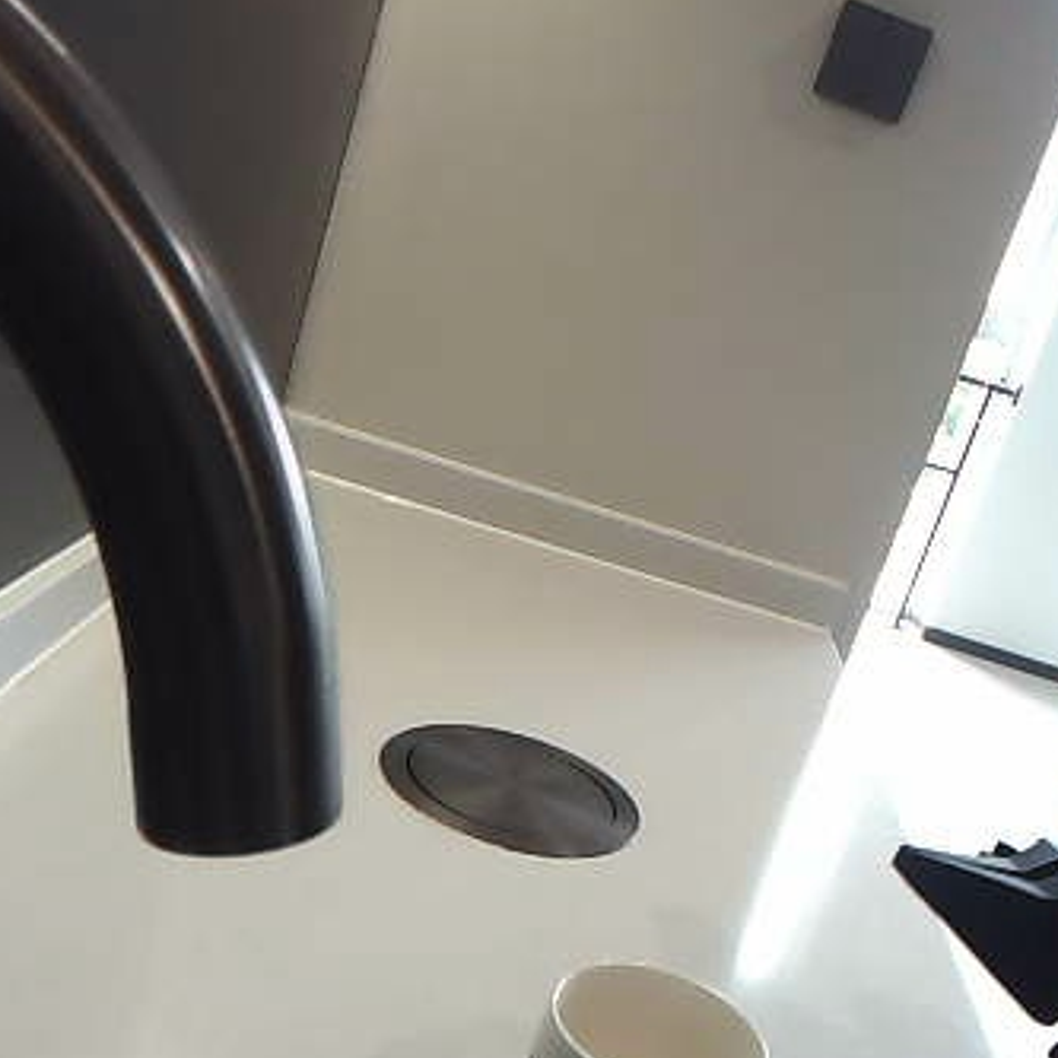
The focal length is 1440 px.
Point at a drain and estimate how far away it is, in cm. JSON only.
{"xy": [506, 789], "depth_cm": 89.1}
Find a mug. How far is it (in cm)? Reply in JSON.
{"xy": [662, 1050], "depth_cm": 57.9}
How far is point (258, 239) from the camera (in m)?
1.108
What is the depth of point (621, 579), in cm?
136.3
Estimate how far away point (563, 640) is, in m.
1.165
